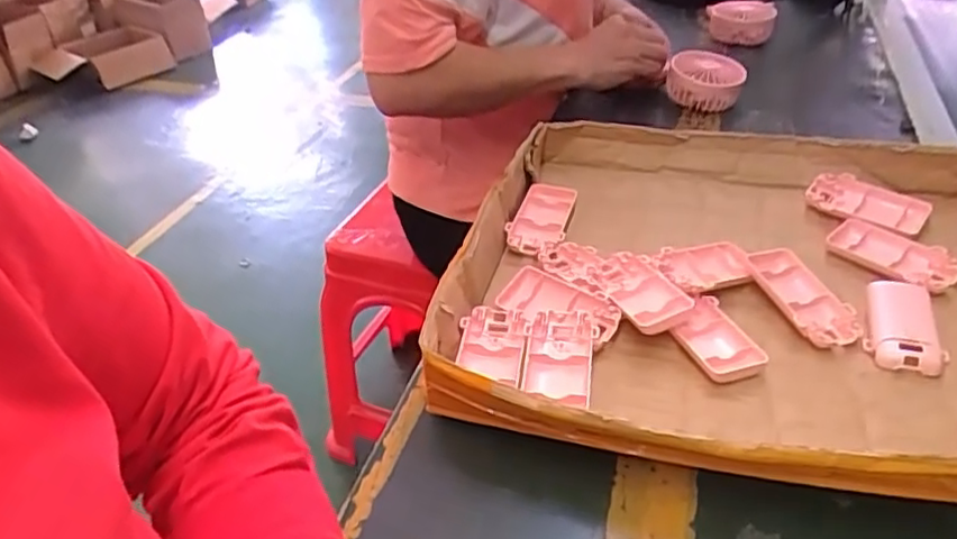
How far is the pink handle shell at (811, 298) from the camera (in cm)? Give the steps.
Edges: (752, 253), (852, 344)
True size ≈ 10.3 cm
Size in pixels = √((852 - 752)² + (344 - 253)²) = 135 px
Focal length ≈ 710 px
Distance from the camera = focal length × true size / size in pixels = 710 × 10.3 / 135 = 54.2 cm
